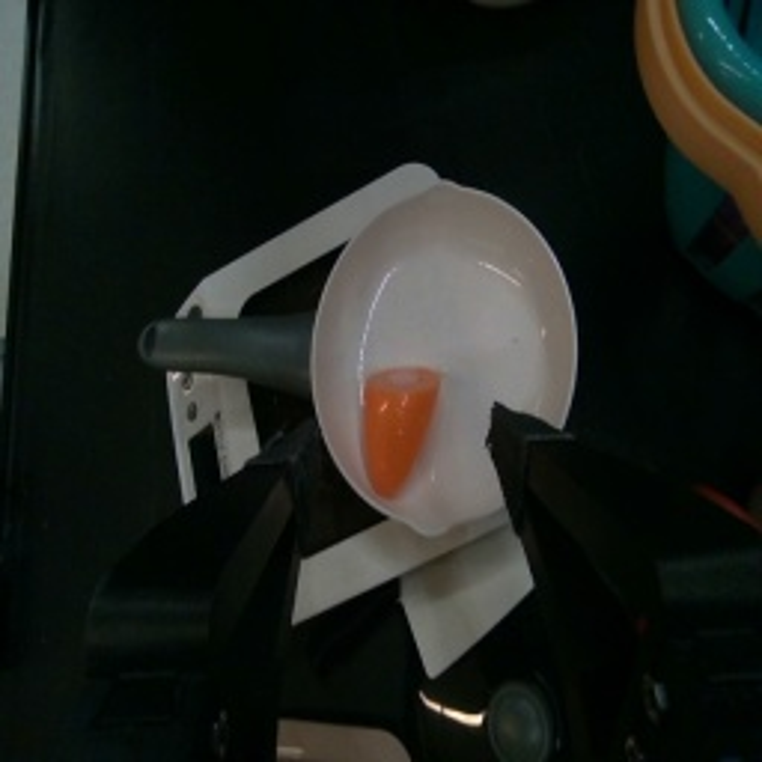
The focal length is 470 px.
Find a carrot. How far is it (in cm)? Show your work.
Location: (397, 403)
Edge pixels: (364, 431), (427, 431)
Size in pixels = 427 - 364 = 63 px
Real size ≈ 2.7 cm
Depth = focal length * real size / size in pixels = 470 * 2.7 / 63 = 20.1 cm
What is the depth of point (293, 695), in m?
0.241
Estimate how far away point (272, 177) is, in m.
0.297
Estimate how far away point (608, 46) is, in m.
0.262
